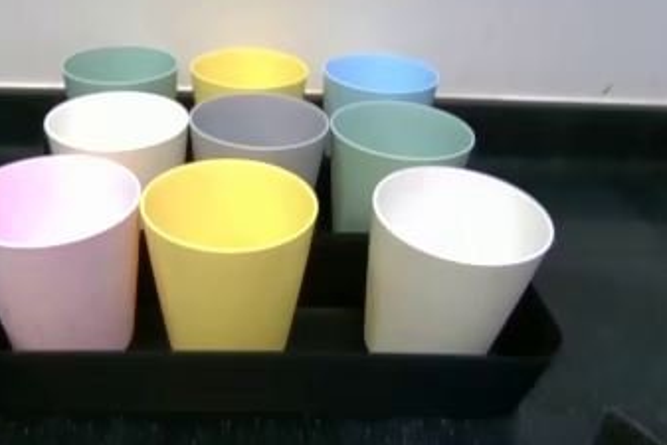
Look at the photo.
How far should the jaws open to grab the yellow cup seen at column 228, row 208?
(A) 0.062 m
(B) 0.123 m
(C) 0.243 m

A

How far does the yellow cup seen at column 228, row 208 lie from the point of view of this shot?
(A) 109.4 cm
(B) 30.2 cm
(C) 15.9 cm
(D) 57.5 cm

B

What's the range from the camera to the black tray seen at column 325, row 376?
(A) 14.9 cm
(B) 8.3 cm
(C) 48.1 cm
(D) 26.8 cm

D

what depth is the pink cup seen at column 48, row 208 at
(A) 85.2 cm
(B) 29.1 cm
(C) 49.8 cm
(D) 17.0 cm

B

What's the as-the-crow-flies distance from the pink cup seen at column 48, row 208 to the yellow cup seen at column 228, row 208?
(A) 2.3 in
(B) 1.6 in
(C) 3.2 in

C

